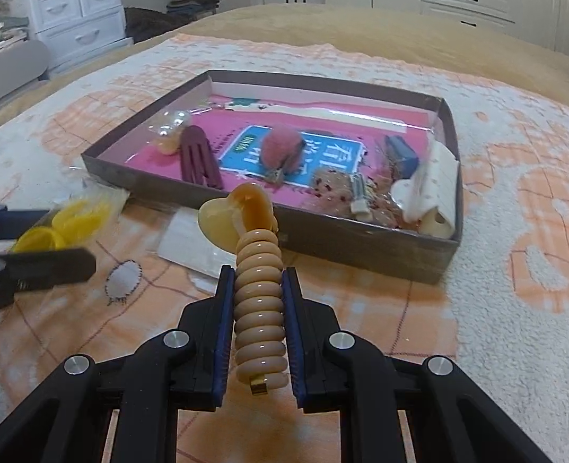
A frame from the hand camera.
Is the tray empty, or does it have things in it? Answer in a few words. It has things in it
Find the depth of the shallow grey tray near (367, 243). 0.185 m
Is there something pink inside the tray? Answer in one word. Yes
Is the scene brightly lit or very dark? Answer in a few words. Brightly lit
